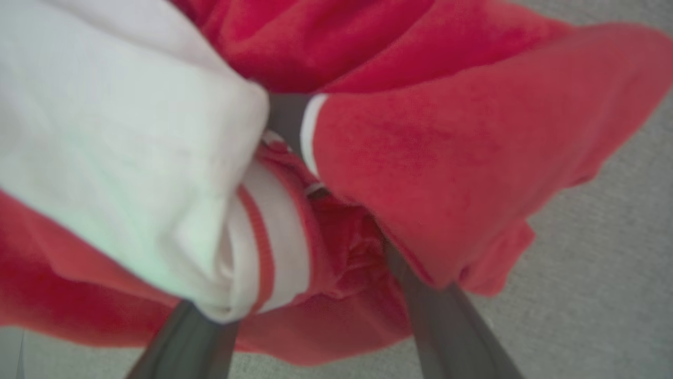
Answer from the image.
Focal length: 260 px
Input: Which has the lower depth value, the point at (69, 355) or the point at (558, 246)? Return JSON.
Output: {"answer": "point at (558, 246)"}
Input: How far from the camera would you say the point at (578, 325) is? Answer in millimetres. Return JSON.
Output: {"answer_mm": 90}
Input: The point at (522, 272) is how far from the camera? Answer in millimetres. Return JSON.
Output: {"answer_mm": 87}
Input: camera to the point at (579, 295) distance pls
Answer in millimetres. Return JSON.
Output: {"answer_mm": 88}
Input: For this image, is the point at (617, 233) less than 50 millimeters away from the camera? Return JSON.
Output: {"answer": false}
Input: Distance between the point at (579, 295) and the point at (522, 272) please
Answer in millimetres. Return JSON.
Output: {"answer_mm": 25}
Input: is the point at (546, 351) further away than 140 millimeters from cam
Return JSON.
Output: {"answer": false}
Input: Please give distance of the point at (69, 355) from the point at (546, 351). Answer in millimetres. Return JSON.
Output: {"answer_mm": 216}
